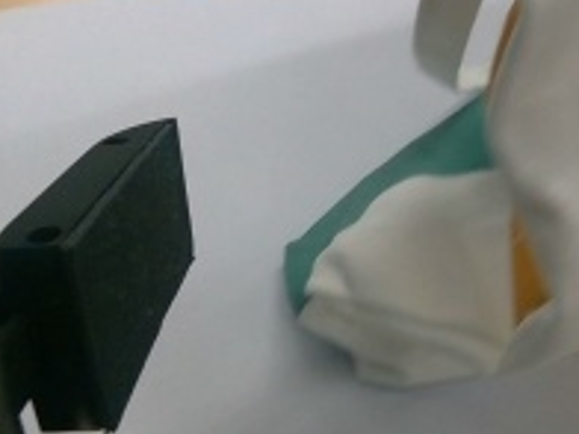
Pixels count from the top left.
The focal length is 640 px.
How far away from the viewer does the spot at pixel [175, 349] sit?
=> 10.3 inches
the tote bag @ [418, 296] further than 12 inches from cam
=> no
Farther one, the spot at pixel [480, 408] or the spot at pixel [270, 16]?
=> the spot at pixel [270, 16]
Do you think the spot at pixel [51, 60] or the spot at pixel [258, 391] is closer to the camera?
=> the spot at pixel [258, 391]
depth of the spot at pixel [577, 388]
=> 9.8 inches
